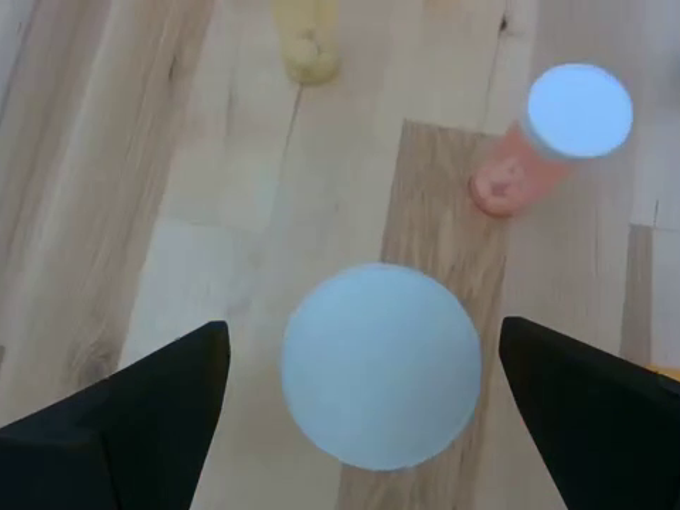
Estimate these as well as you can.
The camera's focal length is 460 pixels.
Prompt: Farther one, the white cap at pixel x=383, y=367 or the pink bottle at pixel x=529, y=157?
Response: The pink bottle.

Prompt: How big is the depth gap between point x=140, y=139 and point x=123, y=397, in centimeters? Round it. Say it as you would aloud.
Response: Twelve centimetres.

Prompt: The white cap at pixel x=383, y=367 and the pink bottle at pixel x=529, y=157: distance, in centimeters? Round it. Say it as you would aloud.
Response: Seven centimetres.

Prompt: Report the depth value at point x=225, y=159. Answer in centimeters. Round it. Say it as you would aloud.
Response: Eighteen centimetres.

